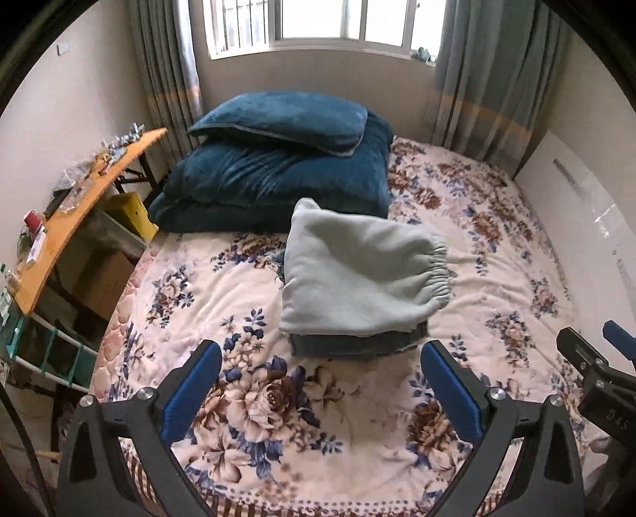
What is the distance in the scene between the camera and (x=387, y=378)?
2.092 feet

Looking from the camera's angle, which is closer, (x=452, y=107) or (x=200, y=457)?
(x=200, y=457)

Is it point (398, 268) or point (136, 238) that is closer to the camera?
point (398, 268)

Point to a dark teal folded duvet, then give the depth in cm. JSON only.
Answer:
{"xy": [278, 183], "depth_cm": 82.7}

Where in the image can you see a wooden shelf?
[71, 214]

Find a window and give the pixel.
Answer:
[318,24]

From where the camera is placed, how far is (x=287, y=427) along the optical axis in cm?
55.1

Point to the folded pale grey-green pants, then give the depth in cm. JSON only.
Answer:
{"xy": [357, 274], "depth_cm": 52.7}

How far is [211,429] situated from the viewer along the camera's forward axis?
52.9 centimetres

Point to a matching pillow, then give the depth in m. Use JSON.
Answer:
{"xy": [286, 119], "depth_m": 0.853}

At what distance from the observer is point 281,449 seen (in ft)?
1.680

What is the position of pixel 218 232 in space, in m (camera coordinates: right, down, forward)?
(-0.414, -0.146, 0.943)

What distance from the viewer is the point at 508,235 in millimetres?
964

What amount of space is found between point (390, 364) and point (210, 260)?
727 mm

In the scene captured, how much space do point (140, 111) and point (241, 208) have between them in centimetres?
184.2

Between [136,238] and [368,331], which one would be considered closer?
[368,331]

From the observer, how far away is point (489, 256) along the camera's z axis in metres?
0.880

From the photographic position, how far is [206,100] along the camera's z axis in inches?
62.05

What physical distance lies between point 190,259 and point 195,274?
0.087 m

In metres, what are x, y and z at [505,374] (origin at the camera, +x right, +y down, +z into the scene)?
(0.662, 0.379, 0.609)

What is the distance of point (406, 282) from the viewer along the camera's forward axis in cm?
49.4

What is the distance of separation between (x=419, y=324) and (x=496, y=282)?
22.30 inches
